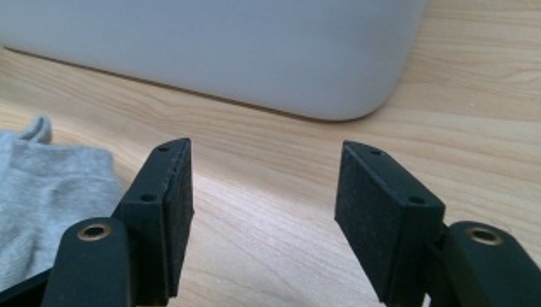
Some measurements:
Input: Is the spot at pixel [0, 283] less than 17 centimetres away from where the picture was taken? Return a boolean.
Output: true
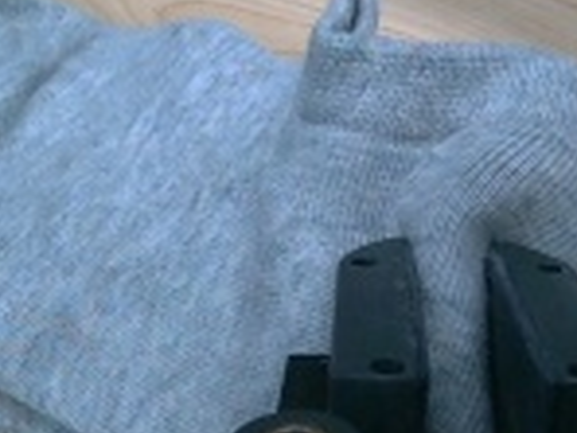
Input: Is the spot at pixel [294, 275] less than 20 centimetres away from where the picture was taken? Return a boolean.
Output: true
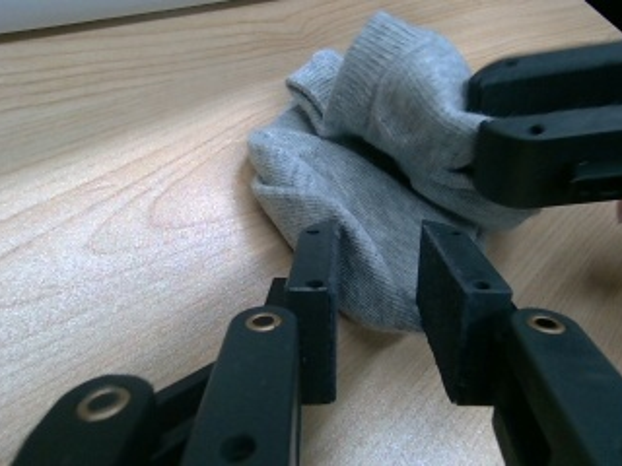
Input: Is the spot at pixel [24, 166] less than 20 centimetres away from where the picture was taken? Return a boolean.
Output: true
